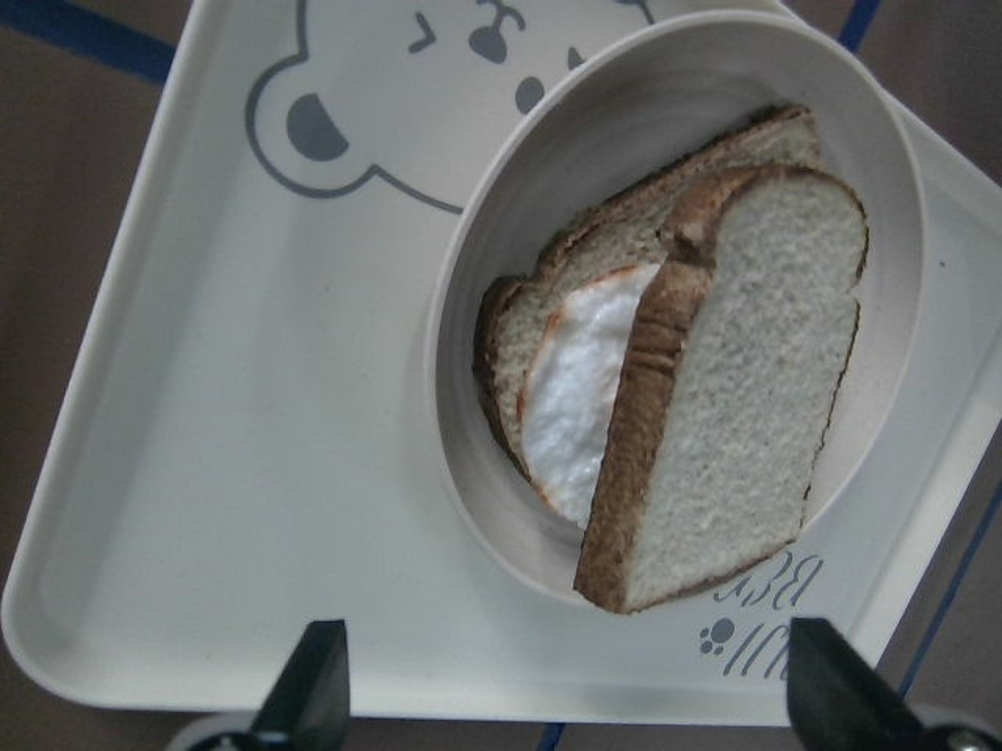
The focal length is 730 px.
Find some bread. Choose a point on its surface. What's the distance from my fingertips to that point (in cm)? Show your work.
Where the fingertips would meet: pixel (561, 638), depth ~ 16.0 cm
Bread: pixel (742, 332), depth ~ 20.7 cm
Forward = object depth - fingertip depth = 20.7 - 16.0 = 4.7 cm
Right of the fingertips ~ 5.5 cm
Down from the fingertips ~ -7.1 cm
Straight-line distance = sqrt(forward**2 + right**2 + down**2) = sqrt(4.7**2 + 5.5**2 + (-7.1)**2) = 10.1 cm
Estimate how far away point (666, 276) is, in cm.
20.4
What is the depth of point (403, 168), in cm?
20.2
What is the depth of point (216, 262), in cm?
18.7
